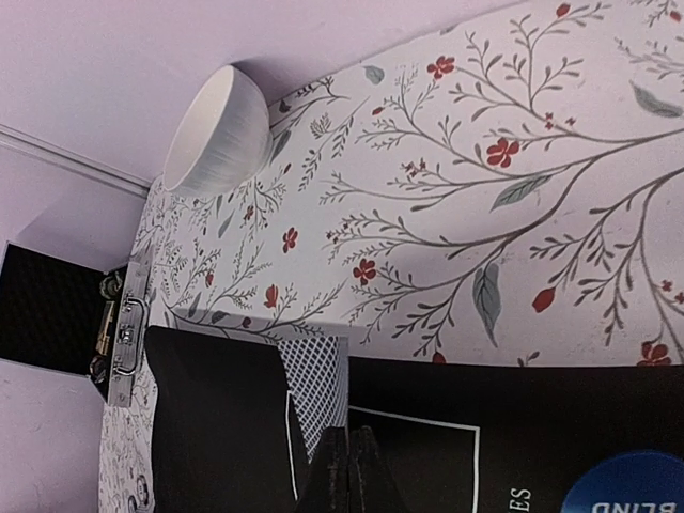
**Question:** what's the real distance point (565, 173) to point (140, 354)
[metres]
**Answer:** 0.482 metres.

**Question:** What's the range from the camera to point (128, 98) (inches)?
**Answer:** 13.6 inches.

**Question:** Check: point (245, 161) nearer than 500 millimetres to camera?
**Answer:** Yes.

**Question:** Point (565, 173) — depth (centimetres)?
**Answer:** 12.5 centimetres.

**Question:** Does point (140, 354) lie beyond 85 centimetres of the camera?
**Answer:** No.

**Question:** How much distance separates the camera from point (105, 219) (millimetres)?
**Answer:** 605 millimetres.

